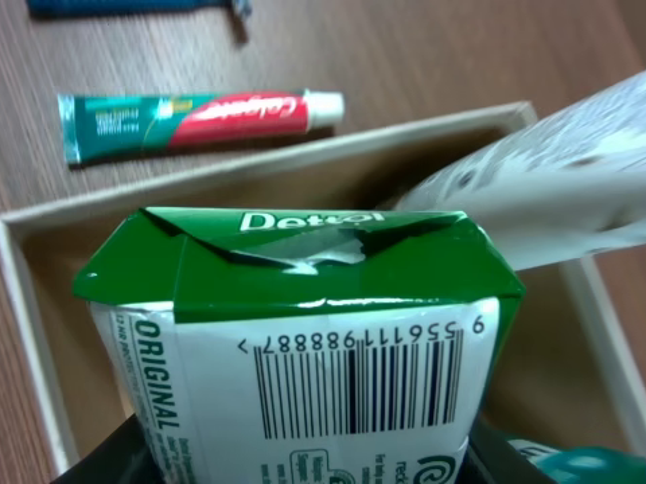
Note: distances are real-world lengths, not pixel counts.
Q: distance between the spot at pixel (576, 97) and the spot at pixel (582, 402)? Roughly is fine.
A: 249 mm
Q: Camera distance of the spot at pixel (587, 70)? Roughly is fine.
A: 346 mm
Q: i need the depth for the spot at pixel (576, 97)
Roughly is fine.
A: 336 mm
Q: Is the spot at pixel (493, 386) nearer the camera than the spot at pixel (582, 402) is?
A: No
